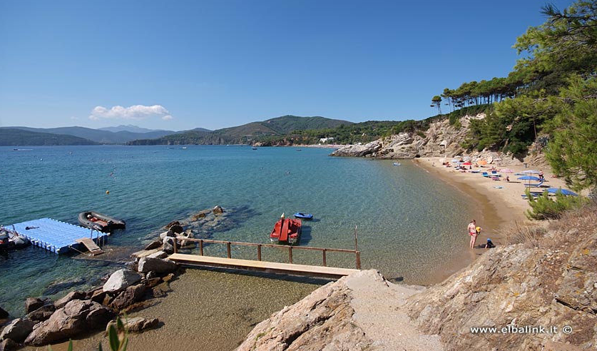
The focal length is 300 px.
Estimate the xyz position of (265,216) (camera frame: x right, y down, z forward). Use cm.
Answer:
(-273, 342, 2494)

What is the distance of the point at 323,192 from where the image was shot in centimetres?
3499

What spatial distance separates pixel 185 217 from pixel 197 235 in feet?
16.2

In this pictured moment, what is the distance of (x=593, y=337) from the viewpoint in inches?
167

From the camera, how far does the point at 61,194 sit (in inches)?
1365

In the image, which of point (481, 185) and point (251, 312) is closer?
point (251, 312)

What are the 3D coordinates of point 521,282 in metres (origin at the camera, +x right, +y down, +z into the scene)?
(4.06, 1.95, 5.46)

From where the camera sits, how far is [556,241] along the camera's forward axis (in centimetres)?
570

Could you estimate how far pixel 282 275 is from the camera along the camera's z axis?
46.5 ft

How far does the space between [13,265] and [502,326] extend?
73.1 feet

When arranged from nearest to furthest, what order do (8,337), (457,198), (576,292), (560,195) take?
1. (576,292)
2. (8,337)
3. (560,195)
4. (457,198)

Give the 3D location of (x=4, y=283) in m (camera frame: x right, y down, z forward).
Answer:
(-14.09, 5.18, 14.43)

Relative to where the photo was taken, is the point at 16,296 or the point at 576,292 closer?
the point at 576,292

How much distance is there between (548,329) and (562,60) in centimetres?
686

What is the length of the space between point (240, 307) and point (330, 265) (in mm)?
5231

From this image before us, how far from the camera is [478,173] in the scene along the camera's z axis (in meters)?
43.2

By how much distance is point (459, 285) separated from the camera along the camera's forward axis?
640 centimetres

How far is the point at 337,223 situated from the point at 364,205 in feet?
20.4

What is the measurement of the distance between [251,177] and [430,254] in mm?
37806

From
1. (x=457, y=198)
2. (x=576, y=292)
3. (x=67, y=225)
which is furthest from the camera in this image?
(x=457, y=198)

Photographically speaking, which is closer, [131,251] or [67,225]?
[131,251]

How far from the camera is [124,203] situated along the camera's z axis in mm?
30210

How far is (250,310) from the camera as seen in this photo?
11.5m
